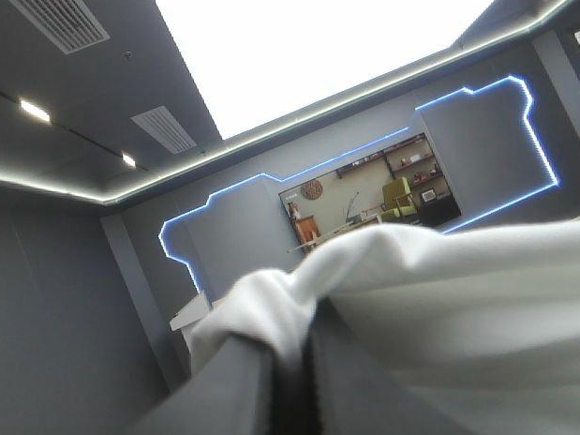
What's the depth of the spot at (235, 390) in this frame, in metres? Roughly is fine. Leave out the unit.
0.07

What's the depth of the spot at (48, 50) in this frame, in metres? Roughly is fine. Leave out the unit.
2.28

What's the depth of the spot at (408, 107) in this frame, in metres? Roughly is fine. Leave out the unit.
6.52

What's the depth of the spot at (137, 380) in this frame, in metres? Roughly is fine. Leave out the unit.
5.20

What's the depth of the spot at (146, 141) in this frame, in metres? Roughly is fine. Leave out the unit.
4.47

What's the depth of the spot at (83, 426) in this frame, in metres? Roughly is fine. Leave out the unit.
3.78

